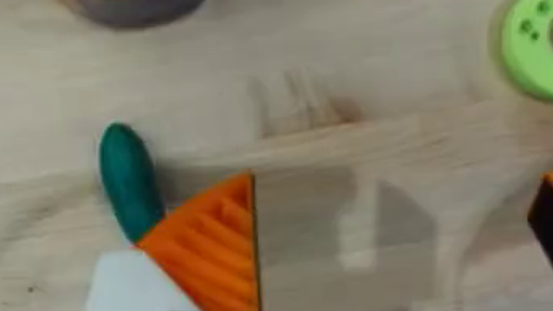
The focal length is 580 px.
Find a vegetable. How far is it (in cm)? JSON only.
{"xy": [127, 180], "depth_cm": 38.3}
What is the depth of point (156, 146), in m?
0.428
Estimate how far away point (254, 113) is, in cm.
43.7
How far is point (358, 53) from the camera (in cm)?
45.2
